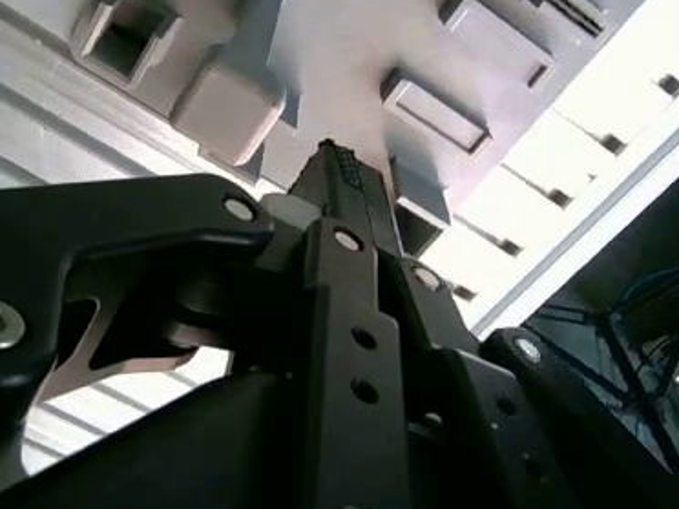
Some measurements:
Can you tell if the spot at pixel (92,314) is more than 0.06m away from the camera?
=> yes
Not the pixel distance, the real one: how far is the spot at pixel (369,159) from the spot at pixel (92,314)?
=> 29.6cm
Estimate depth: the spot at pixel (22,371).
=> 7.1cm
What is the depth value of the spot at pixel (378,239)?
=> 13.7cm
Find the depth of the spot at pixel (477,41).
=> 34.2cm
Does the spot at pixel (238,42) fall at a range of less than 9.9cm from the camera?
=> no
